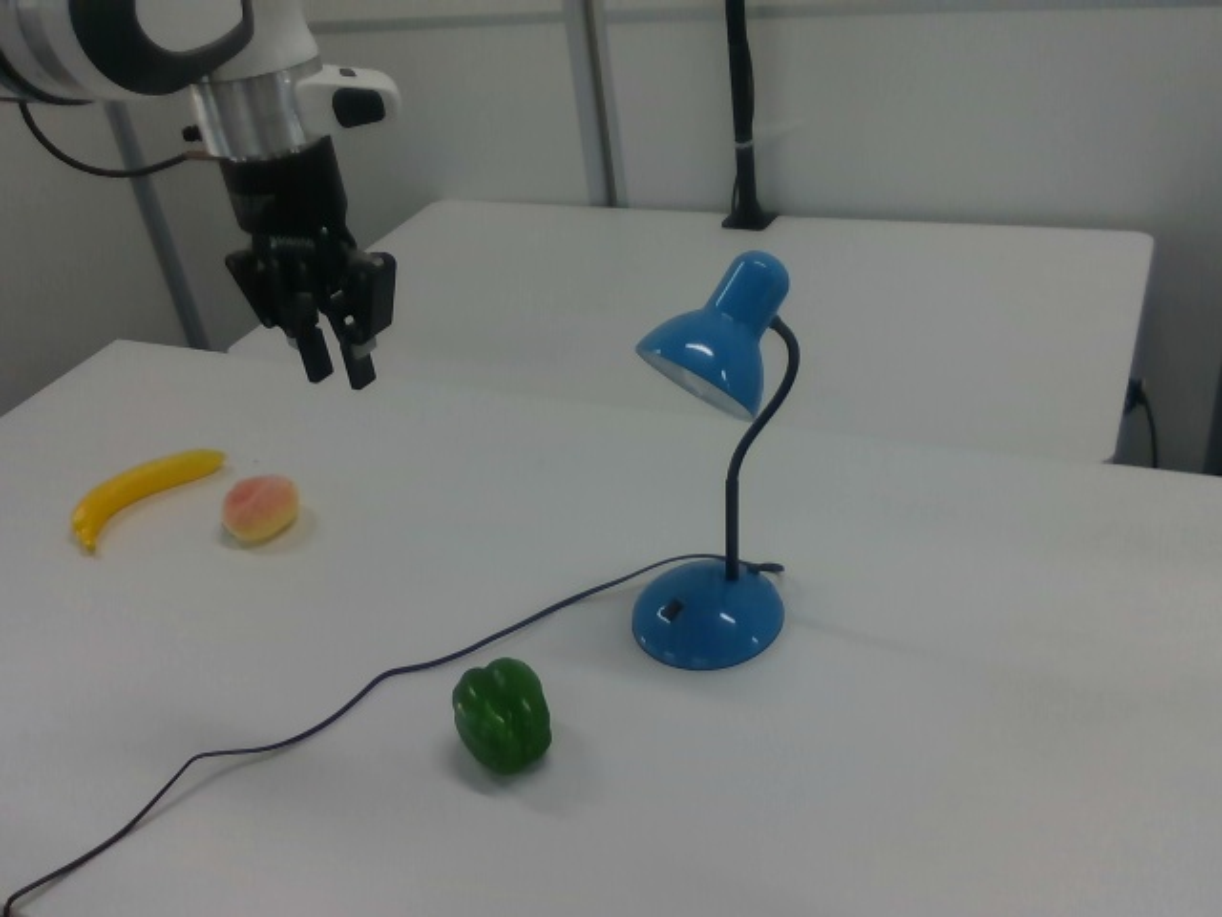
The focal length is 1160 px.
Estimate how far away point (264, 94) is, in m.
0.717
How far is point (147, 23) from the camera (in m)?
0.622
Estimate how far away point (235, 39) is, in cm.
67.6
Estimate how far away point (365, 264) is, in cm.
77.6
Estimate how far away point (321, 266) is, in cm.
79.5
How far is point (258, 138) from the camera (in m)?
0.728
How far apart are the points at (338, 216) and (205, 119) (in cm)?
10.2
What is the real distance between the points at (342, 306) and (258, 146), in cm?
12.6
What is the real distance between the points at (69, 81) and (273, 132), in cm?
12.2
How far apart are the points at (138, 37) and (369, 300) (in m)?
0.224
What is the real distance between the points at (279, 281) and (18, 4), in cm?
24.1
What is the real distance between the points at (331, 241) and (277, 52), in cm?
12.5
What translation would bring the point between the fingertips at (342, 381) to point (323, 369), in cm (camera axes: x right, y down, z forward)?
-1.6, -0.9, 0.7
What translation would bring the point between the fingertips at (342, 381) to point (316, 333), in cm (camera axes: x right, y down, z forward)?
-1.9, -3.5, -0.5
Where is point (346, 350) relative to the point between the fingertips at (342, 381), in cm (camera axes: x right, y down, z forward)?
1.1, -1.9, -3.5
